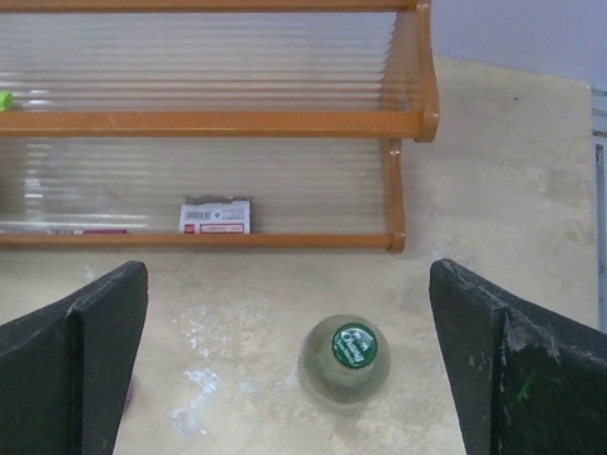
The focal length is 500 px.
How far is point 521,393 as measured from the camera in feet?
0.302

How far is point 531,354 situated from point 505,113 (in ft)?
1.747

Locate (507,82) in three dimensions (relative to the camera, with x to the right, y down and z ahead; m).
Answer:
(0.239, -0.169, 0.579)

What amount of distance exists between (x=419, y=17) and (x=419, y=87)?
2.26 inches

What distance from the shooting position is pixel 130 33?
1.943 feet

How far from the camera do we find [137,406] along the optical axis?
438 mm

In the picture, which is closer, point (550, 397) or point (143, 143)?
point (550, 397)

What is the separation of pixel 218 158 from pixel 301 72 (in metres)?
0.146

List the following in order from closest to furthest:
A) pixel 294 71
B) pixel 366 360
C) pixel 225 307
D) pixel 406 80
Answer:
pixel 366 360 → pixel 406 80 → pixel 225 307 → pixel 294 71

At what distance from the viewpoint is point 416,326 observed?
0.469 meters

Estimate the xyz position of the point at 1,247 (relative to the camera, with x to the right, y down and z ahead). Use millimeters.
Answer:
(-306, 20, 492)

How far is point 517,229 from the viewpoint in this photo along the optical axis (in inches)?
20.04

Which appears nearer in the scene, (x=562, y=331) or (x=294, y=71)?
(x=562, y=331)

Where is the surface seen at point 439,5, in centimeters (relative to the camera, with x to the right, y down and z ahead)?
(14.8, -24.2, 53.6)

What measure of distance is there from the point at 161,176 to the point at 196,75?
0.135 meters

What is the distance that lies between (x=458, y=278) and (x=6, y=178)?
1.759 feet

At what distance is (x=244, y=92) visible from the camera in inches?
22.24

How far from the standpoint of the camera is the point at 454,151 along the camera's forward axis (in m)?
0.542

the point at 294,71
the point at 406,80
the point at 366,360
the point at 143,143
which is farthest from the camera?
the point at 294,71

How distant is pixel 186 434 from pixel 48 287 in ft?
0.644

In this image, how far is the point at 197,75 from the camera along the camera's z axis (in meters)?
0.573

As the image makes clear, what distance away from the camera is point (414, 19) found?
1.268 feet

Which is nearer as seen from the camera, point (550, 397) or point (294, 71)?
point (550, 397)
